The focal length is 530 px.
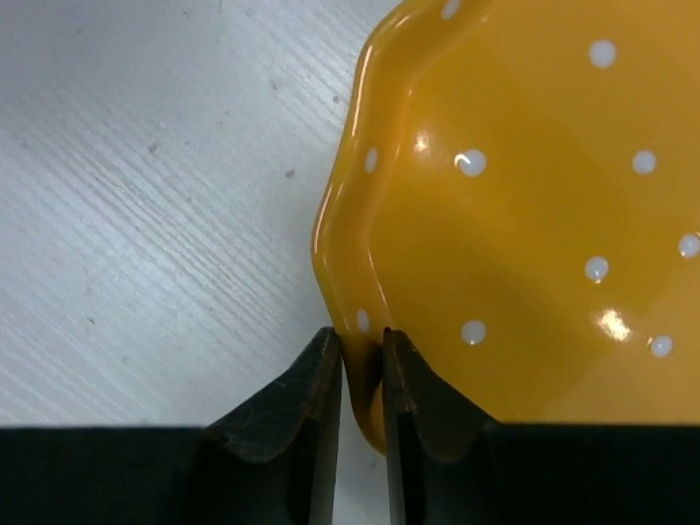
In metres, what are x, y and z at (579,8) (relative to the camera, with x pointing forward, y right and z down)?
(0.139, 0.061, -0.067)

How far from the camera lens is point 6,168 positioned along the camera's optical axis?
151 mm

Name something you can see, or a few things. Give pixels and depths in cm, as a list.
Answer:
- plate [581,188]: 14.6 cm

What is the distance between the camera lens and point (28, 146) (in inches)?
5.94

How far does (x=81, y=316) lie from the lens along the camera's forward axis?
15.8 centimetres

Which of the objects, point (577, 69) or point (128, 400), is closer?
point (577, 69)

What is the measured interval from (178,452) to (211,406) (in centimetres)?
13.6

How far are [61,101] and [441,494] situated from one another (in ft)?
0.494

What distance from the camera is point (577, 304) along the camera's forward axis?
0.496ft

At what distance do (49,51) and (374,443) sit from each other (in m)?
0.141

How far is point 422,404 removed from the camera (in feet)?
0.292

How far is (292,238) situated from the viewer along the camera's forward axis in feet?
0.512

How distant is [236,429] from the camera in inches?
3.08

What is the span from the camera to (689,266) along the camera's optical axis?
5.90 inches

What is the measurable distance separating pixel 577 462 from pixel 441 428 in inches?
1.88

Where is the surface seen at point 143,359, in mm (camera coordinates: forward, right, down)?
(161, -62, 29)
